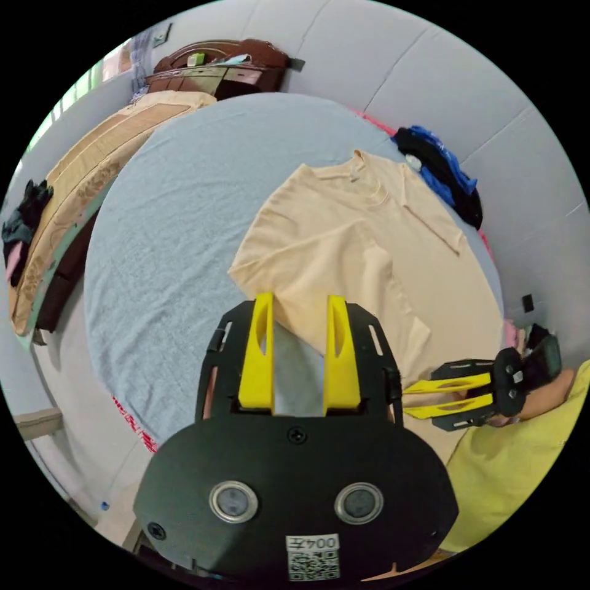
**Question:** Find a grey-blue bed cover. Give the pixel, then the depth in centimeters.
**Answer:** x=178, y=203, 21.2 centimeters

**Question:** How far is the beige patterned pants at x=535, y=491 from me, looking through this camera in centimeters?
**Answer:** not in the image

